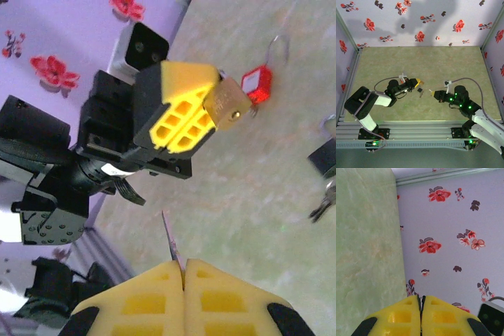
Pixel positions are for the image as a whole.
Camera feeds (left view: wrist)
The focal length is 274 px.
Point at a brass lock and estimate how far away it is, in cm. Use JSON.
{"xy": [230, 108], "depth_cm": 15.6}
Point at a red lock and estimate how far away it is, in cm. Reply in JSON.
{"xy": [257, 81], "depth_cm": 36.1}
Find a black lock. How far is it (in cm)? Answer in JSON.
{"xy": [328, 155], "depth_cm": 25.0}
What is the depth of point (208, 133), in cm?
20.2
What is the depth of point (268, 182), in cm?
31.1
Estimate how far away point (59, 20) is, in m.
0.67
